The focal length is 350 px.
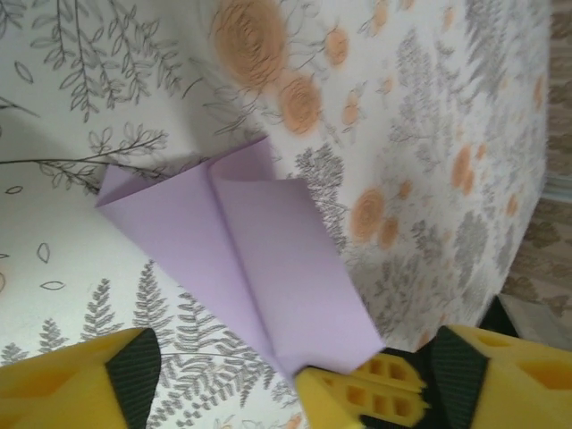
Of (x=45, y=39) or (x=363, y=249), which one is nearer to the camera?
(x=45, y=39)

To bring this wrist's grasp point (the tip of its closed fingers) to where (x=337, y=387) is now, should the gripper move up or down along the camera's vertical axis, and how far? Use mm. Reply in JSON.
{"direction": "down", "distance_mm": 52}

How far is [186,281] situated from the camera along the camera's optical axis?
0.504 ft

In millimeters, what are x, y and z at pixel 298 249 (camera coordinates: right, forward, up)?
(4, 146, -15)

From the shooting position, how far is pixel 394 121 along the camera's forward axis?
0.804 feet

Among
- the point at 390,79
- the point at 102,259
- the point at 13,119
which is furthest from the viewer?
the point at 390,79

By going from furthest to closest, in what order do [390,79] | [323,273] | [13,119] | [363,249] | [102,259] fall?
[363,249]
[390,79]
[323,273]
[102,259]
[13,119]

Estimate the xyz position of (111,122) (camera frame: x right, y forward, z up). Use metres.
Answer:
(-0.060, 0.117, 0.031)

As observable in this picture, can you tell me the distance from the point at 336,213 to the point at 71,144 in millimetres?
153

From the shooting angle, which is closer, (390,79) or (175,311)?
(175,311)

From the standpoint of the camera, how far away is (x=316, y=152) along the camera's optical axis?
0.639ft

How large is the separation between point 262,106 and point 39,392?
0.130 m

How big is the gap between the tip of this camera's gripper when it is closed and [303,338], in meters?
0.080

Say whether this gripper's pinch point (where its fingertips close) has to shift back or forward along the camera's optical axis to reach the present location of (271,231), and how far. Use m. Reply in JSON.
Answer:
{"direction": "forward", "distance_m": 0.052}

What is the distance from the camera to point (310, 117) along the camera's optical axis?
0.604 feet

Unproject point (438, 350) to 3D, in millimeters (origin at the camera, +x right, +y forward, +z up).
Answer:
(40, 92, -36)

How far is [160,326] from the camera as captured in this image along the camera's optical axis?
151 millimetres

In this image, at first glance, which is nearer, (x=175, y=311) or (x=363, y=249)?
(x=175, y=311)

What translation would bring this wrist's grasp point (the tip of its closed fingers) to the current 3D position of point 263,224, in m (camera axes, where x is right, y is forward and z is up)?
(-0.013, 0.052, 0.030)

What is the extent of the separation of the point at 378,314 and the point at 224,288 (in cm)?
19.0

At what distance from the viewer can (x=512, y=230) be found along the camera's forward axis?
2.097 feet

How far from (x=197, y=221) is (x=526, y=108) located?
53.1 centimetres

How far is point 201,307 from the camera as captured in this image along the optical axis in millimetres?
165

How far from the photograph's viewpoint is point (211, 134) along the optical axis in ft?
0.476

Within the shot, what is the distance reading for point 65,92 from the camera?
106 millimetres

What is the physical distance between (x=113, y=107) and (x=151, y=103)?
1.4 centimetres

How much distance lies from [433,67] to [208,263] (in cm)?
22.8
